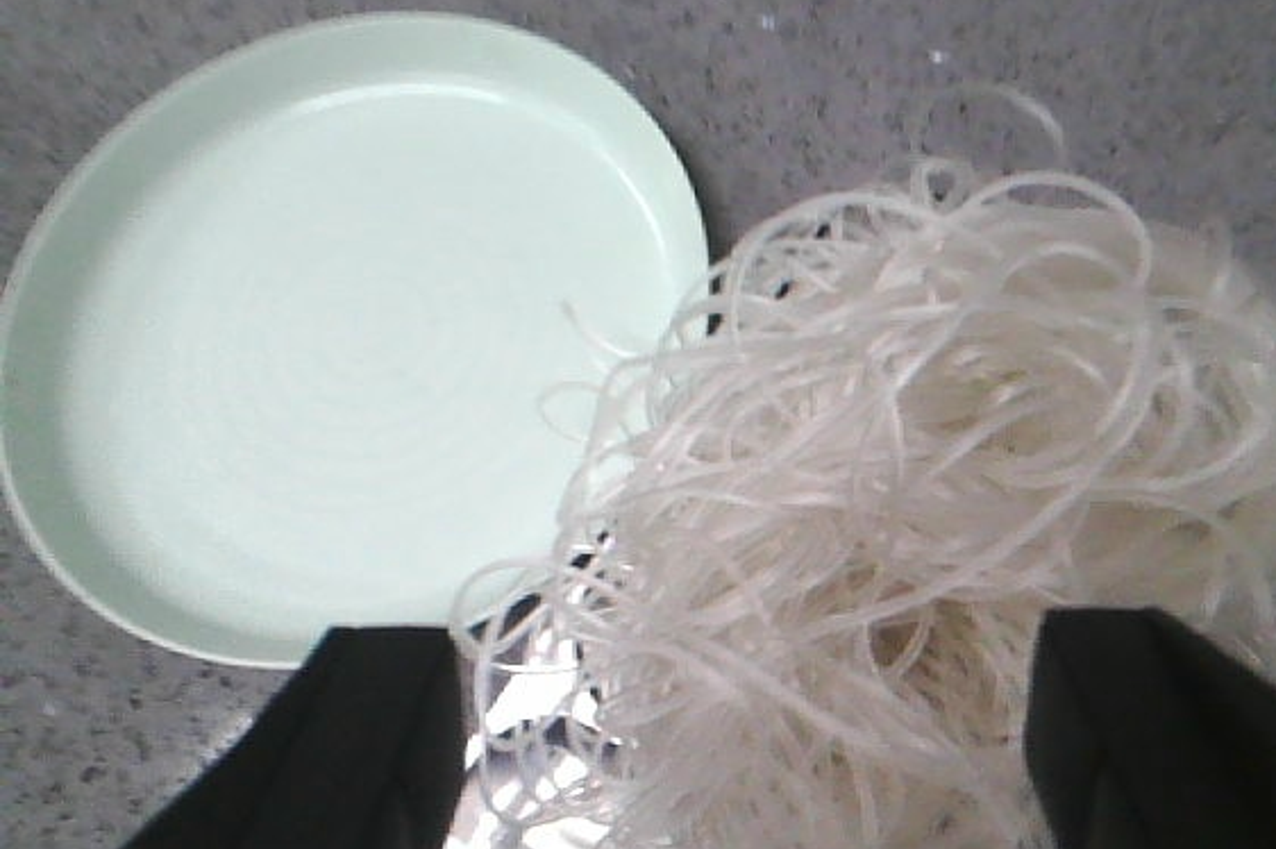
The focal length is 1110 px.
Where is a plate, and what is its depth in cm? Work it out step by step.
Pixel: (300, 314)
Edge pixels: (148, 636), (497, 25)
Apparent size = sqrt((497 - 148)^2 + (636 - 25)^2) = 704 px
Actual size: about 18.1 cm
Distance = focal length * actual size / apparent size = 1110 * 18.1 / 704 = 28.5 cm
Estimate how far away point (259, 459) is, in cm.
28.4
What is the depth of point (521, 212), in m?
0.305
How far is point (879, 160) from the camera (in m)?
0.309
